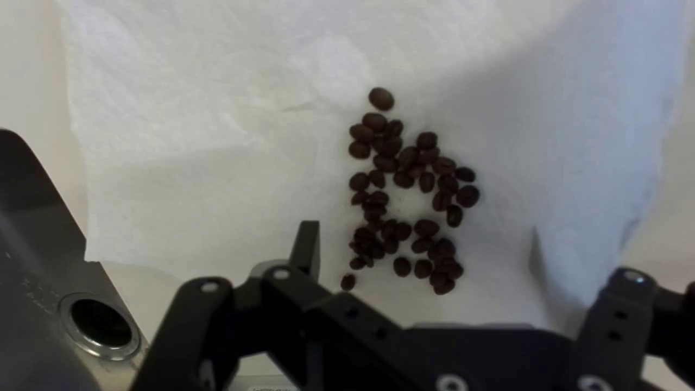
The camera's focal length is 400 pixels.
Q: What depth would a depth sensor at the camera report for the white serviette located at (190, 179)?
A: Approximately 20.0cm.
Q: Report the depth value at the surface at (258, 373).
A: Approximately 25.2cm.
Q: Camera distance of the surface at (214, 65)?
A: Approximately 17.2cm.
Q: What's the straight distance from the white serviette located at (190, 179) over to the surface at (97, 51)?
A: Approximately 6.9cm.
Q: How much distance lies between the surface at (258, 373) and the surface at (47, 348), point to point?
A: Approximately 52.3cm.
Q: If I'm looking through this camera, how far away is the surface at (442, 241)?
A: Approximately 19.0cm.
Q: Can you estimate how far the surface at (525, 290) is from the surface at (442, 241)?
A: Approximately 4.8cm.
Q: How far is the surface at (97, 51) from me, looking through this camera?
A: Approximately 17.9cm.
